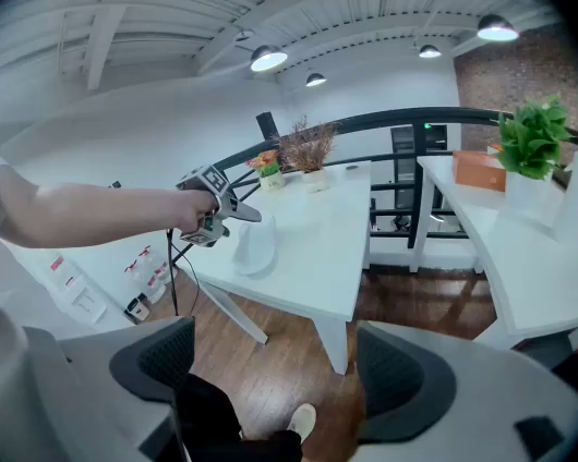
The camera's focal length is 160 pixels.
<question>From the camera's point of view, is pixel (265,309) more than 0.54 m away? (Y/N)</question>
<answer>Y</answer>
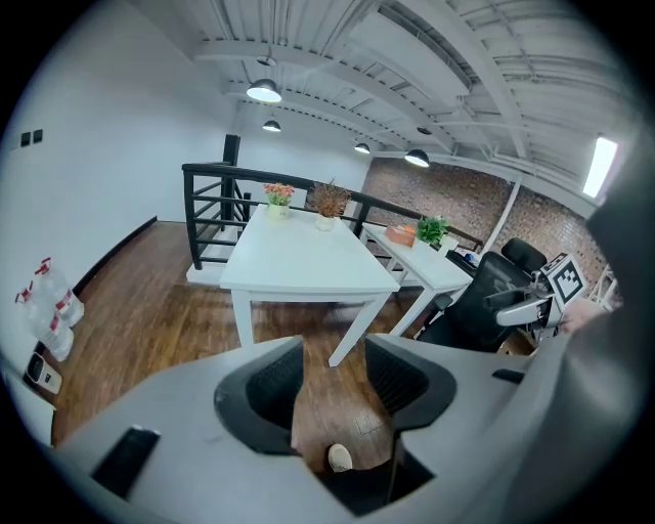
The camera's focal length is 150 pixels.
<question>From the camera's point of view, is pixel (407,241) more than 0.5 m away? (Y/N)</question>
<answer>Y</answer>
